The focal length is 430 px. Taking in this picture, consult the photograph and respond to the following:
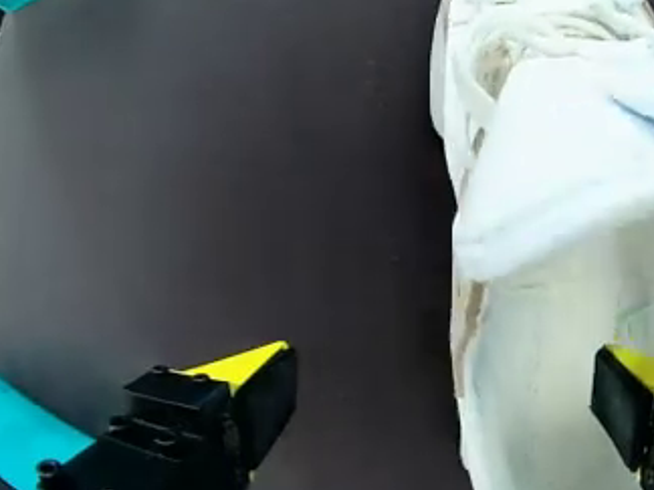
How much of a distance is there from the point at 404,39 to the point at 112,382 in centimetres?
30.5

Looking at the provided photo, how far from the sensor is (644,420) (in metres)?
0.063

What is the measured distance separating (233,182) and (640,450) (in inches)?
8.73

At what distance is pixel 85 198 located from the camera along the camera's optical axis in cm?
28.6

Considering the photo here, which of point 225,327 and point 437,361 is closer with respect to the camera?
point 437,361

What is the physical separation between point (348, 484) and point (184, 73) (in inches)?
10.40

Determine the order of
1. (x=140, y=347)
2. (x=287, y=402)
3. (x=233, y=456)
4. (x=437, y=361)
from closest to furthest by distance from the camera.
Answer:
(x=233, y=456), (x=287, y=402), (x=437, y=361), (x=140, y=347)

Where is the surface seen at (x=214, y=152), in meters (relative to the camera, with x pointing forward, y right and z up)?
(0.241, -0.067, 0.051)

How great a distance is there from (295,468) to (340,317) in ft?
0.337

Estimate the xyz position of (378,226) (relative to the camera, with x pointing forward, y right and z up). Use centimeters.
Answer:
(20.8, 2.5, 0.9)

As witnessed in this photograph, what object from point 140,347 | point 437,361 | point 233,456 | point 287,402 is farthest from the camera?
point 140,347

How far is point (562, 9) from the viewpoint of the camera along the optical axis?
0.084 metres

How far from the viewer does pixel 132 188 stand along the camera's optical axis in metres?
0.266

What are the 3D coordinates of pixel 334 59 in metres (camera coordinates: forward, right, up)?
(0.214, 0.000, 0.098)

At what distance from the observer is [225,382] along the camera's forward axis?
0.289 ft

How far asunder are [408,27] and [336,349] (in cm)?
17.2

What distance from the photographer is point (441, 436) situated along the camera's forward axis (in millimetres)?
201

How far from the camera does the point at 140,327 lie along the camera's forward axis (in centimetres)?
26.7

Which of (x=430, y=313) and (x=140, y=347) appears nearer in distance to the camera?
(x=430, y=313)

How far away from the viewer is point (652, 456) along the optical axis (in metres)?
0.059

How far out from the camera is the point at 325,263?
218 mm

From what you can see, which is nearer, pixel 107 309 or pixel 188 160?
pixel 188 160

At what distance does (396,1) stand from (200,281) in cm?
19.2
